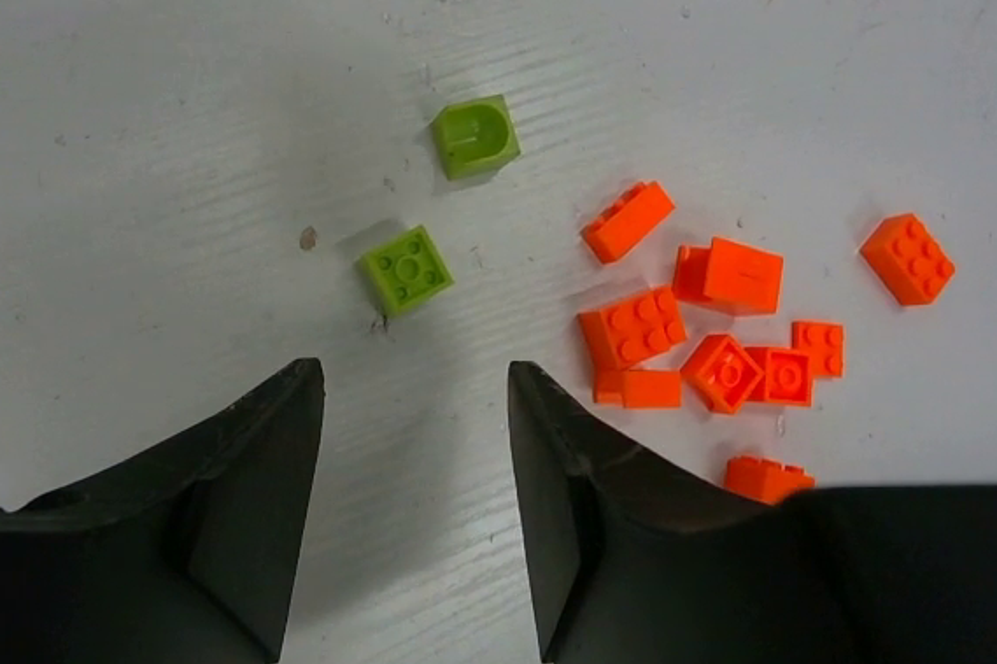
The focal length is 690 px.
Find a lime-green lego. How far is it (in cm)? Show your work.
Location: (405, 268)
Edges: (376, 287), (438, 255)
Apparent size = √((438 - 376)² + (287 - 255)²) = 70 px
Physical size ≈ 1.7 cm
Depth = focal length · physical size / apparent size = 690 · 1.7 / 70 = 16.8 cm
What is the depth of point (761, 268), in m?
0.18
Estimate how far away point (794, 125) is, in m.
0.21
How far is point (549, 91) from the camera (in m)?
0.19
